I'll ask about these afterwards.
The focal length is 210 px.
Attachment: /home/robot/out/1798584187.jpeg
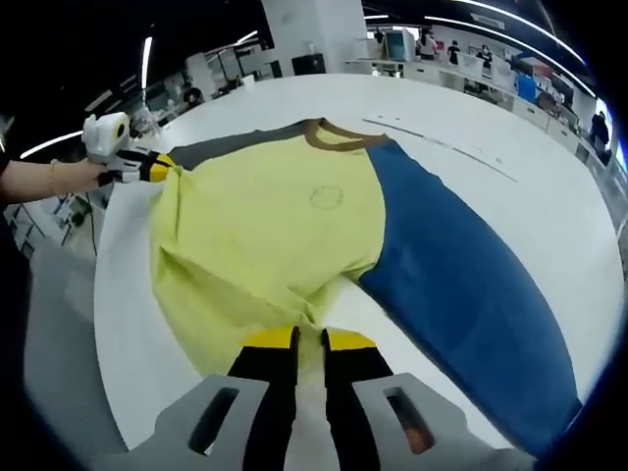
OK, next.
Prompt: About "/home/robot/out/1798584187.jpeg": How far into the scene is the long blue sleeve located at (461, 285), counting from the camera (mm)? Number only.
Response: 120

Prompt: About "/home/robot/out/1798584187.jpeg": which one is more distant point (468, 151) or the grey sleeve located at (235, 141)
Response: grey sleeve located at (235, 141)

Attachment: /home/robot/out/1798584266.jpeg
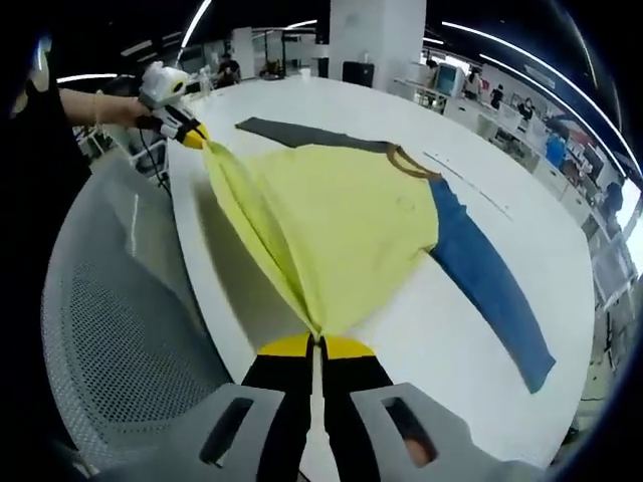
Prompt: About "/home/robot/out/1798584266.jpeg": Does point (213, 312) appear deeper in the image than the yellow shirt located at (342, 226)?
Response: no

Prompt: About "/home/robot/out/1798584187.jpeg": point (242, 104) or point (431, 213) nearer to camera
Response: point (431, 213)

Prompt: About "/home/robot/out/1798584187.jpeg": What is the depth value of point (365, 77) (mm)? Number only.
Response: 678

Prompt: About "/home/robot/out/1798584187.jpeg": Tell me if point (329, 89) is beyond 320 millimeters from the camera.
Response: yes

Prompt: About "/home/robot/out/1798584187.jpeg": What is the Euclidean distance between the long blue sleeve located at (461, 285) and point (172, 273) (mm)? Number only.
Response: 253

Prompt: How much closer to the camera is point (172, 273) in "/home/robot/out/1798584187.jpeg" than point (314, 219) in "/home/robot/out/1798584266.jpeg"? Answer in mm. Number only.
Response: 123

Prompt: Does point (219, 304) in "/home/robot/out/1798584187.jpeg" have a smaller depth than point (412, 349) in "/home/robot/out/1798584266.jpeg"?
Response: yes

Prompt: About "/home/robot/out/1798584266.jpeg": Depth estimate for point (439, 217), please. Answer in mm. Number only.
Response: 307

